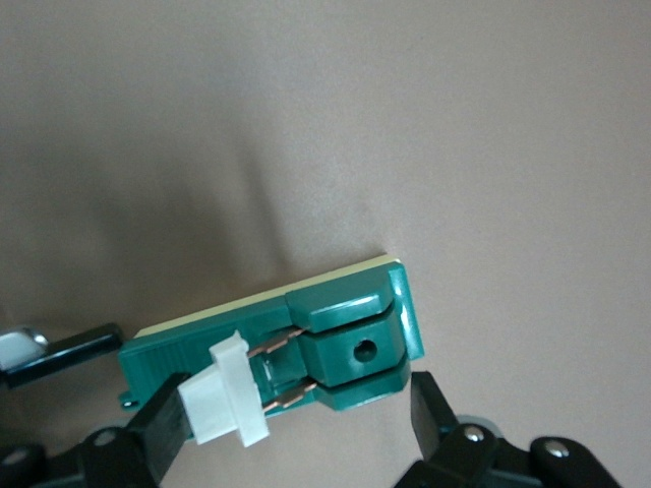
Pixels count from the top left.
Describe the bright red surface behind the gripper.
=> It's not red; it's a plain greyish-beige surface.
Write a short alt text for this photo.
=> A green plastic object with a white piece attached sits near black gripper fingers against a plain greyish surface.
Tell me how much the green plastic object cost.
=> The photo doesn't show what it cost, so I can't tell.
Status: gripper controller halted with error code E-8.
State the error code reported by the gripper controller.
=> E-8
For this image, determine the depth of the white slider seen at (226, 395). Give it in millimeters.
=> 134
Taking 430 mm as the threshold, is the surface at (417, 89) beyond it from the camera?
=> no
